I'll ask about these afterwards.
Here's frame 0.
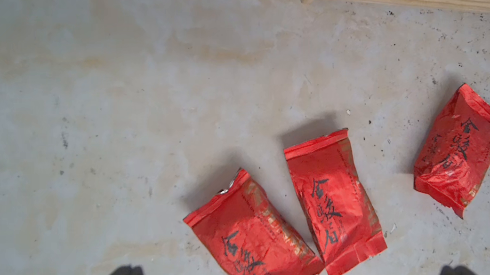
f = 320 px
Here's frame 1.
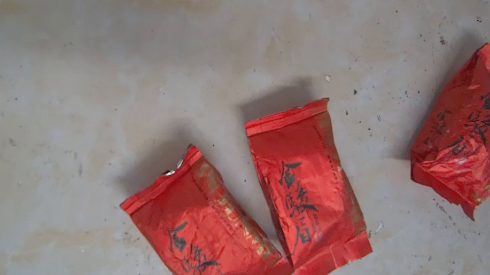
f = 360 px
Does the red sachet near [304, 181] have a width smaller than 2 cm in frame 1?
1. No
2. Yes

1

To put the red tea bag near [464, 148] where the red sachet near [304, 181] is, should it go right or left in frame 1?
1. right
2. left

2

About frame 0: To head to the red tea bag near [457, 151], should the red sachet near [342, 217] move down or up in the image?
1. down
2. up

2

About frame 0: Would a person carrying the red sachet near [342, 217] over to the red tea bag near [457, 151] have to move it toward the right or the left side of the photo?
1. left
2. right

2

